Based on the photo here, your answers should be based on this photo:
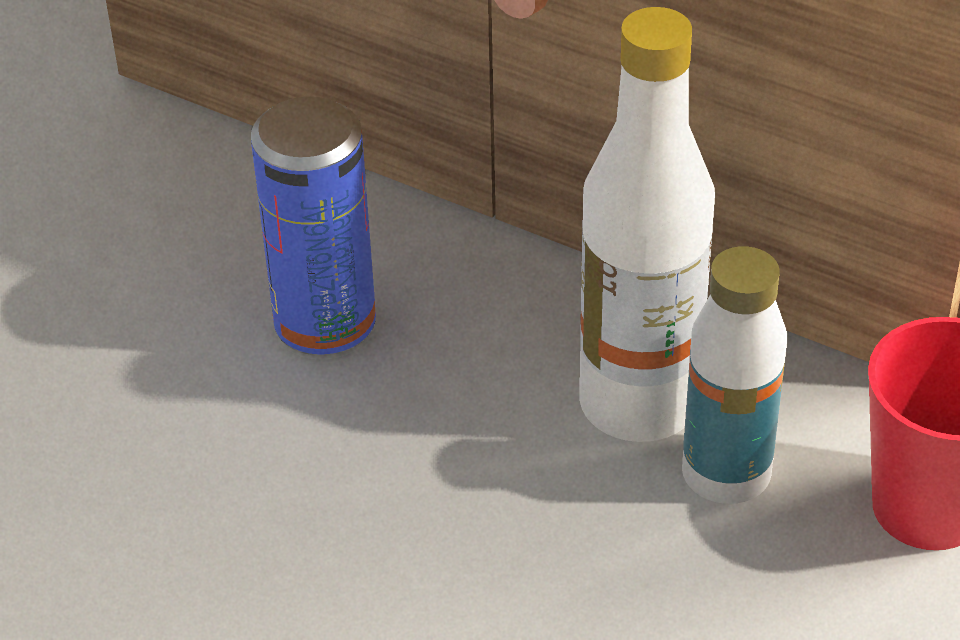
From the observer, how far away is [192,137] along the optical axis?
123.0 centimetres

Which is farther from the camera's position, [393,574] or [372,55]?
[372,55]

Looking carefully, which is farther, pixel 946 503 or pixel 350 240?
pixel 350 240

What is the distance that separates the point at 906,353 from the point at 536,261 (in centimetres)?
23.4

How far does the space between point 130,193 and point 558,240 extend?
0.792 feet

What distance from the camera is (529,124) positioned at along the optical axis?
1110 mm

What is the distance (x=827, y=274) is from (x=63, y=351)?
1.285 feet

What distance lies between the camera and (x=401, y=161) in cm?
118.3

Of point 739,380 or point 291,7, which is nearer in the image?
point 739,380

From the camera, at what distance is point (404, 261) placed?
3.786 feet

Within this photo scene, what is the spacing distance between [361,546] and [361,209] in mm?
164

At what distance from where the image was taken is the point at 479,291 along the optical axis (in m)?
1.137

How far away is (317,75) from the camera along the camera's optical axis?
117.4cm

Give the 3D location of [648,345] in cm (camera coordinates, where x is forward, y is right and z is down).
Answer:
(101.1, 7.9, 1.2)

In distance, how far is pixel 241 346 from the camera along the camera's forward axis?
111.1 centimetres

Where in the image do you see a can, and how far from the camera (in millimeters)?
(315,224), 1036 millimeters

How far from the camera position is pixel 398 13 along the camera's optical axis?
1109 millimetres

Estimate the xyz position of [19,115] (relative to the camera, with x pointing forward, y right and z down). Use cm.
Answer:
(124.7, -26.7, -11.8)
